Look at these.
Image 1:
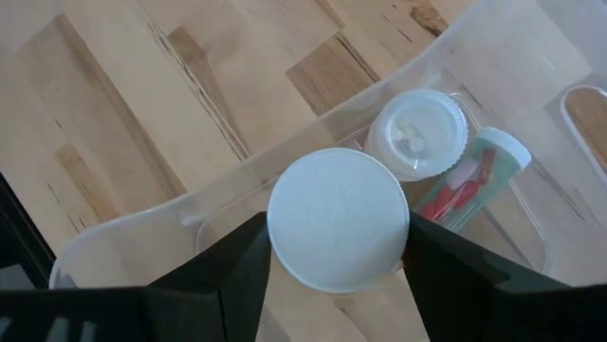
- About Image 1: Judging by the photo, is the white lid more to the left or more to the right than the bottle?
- left
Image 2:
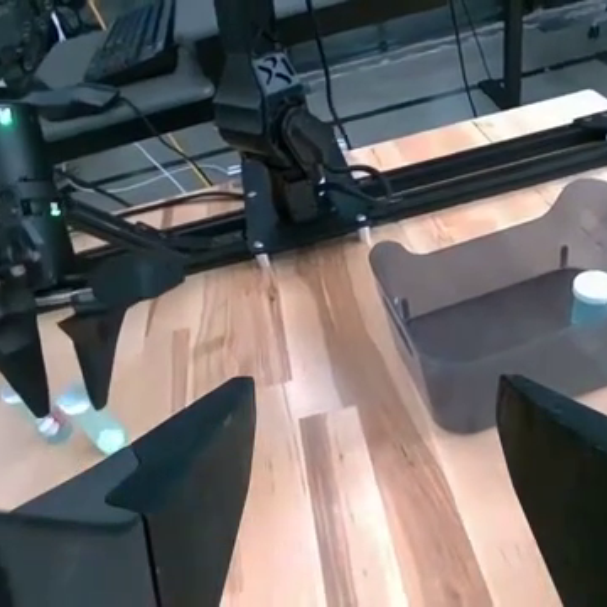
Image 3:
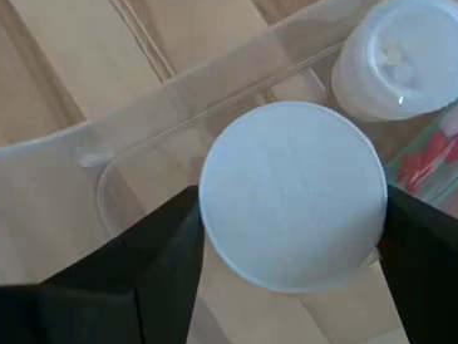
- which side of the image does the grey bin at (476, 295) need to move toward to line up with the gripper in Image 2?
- left
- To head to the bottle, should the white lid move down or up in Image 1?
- up
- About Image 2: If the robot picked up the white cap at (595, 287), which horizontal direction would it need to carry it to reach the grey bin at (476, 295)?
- left
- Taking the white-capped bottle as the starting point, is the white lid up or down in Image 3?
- up
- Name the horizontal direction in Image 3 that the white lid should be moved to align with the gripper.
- left
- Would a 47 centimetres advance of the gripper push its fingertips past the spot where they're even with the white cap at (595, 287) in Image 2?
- yes
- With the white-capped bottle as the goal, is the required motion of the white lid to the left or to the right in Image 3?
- left
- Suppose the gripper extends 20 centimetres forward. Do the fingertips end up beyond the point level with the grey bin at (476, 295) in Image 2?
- no
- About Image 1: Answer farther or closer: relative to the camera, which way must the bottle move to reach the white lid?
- closer
